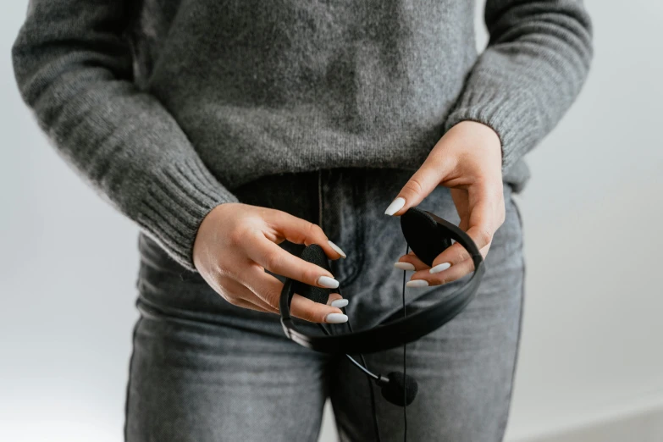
Q1. How far does the camera sit from the headphone ear cup near (318, 261)? In mm, please. No need to be exact. Just the number.
A1. 678

Q2. Out of the black headphones and the black microphone near (389, 382), which is closer in?
A2. black headphones

Q3. So how far away from us is the gray jeans in this picture? In mm, please. No need to be exact. Just the number.
A3. 814

Q4. What's the range from the camera to the ribbed sweater cuff near (180, 207)? In mm, please. No need to be exact. Just the number.
A4. 737

Q5. Less than 340 mm from the camera: is that where the spot at (454, 339) is? Answer yes or no.
A5. no

Q6. What is the true 3D distance from the spot at (223, 144) to the black microphone near (389, 382)? In mm, please. No need to be exact. Just the number.
A6. 281

